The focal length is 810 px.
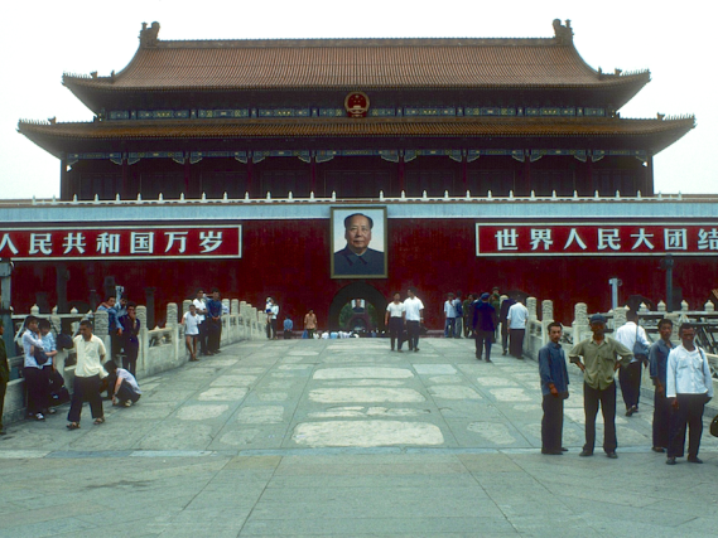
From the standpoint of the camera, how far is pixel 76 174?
108 feet

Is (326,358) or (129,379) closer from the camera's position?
(129,379)

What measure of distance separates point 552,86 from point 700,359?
982 inches

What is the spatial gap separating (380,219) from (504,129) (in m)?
6.22

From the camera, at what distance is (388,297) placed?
92.8 feet

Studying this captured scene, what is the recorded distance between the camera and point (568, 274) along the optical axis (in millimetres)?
28176

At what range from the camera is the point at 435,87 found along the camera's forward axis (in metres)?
31.7

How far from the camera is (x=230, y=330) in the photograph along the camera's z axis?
2114cm

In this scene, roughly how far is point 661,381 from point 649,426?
173 cm

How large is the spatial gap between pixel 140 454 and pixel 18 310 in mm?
21521

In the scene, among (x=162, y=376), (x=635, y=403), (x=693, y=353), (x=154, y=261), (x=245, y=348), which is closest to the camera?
(x=693, y=353)

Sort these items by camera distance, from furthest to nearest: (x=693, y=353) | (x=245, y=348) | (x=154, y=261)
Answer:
(x=154, y=261)
(x=245, y=348)
(x=693, y=353)

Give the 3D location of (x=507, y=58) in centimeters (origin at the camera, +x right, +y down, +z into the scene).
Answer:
(648, -918, 3517)

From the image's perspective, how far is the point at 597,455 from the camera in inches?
344

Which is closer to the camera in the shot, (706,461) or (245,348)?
(706,461)

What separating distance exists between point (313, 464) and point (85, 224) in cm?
2249

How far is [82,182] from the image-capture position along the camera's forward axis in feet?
108

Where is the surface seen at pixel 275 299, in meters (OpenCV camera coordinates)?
(-2.91, 1.06, 28.38)

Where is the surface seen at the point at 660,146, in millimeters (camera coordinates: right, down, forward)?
(11781, -4781, 31480)

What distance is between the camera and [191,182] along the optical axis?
32.3 metres

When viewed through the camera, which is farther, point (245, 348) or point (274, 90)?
point (274, 90)

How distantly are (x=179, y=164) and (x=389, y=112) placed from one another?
8647mm

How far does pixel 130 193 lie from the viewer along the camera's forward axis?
106ft
